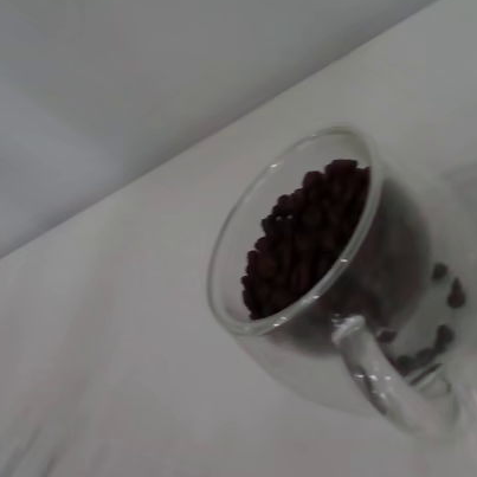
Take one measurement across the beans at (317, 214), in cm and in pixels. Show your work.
True size ≈ 7.1 cm
Endpoints: (248, 309), (356, 163)
Apparent size = √((356 - 248)² + (309 - 163)²) = 182 px
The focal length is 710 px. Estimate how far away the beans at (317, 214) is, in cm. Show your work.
Depth = focal length × true size / apparent size = 710 × 7.1 / 182 = 27.7 cm
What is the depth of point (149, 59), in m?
0.549
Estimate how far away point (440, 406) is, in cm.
23.5
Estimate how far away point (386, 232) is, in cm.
24.2
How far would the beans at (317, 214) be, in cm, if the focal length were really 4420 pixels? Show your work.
Depth = focal length × true size / apparent size = 4420 × 7.1 / 182 = 172.4 cm
